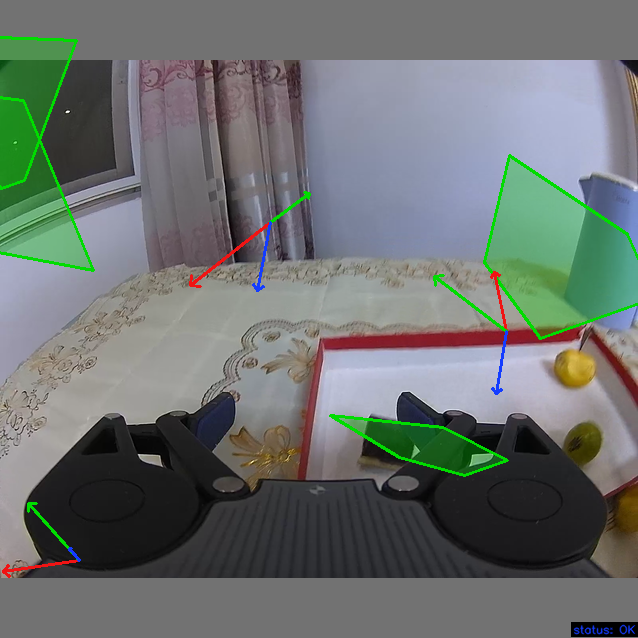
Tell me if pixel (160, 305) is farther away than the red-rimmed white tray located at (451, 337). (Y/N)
Y

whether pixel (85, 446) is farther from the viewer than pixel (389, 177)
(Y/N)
N

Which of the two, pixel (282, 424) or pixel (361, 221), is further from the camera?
Pixel (361, 221)

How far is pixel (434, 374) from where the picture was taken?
~26.3 cm

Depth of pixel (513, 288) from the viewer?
~41.7 cm

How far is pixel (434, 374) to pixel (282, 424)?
~14.6 cm

